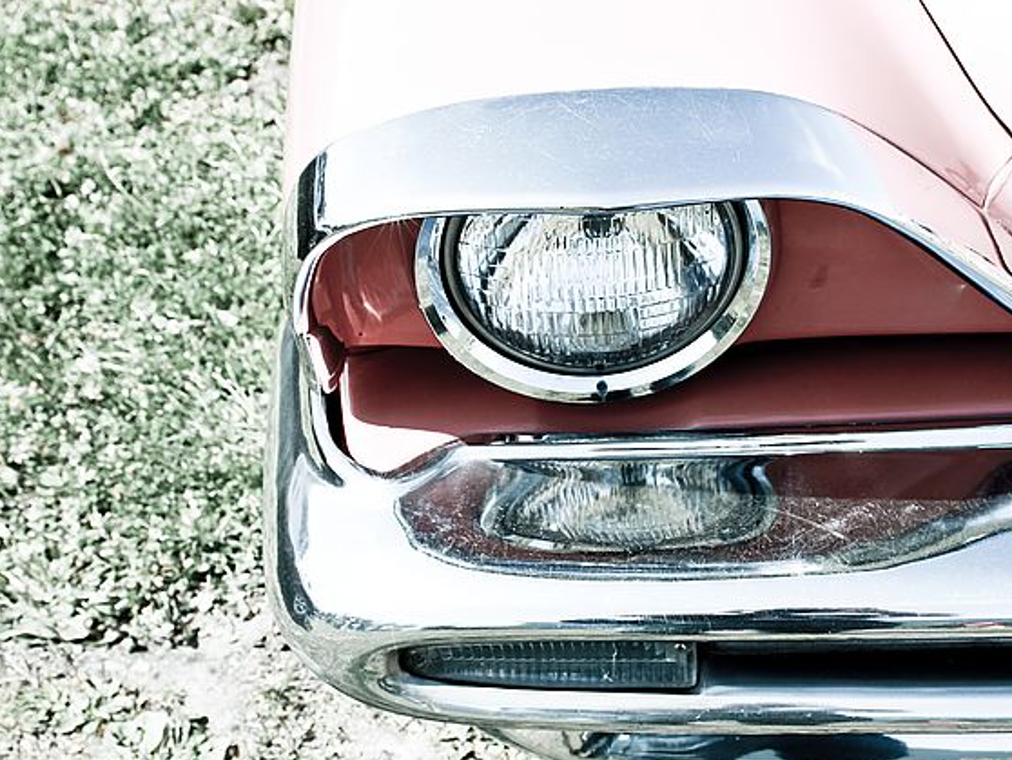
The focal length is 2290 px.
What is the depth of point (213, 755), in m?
1.952
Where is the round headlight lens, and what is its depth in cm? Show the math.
Location: (593, 282)
Edges: (452, 289), (739, 274)
Apparent size = sqrt((739 - 452)^2 + (289 - 274)^2) = 287 px
Actual size ≈ 17.0 cm
Distance = focal length * actual size / apparent size = 2290 * 17.0 / 287 = 135.6 cm
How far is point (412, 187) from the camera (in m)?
1.294
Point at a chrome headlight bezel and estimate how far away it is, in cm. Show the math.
Location: (593, 381)
Edges: (434, 331), (757, 309)
Apparent size = sqrt((757 - 434)^2 + (331 - 309)^2) = 324 px
Actual size ≈ 19.3 cm
Distance = focal length * actual size / apparent size = 2290 * 19.3 / 324 = 136.4 cm
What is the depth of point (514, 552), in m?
1.369
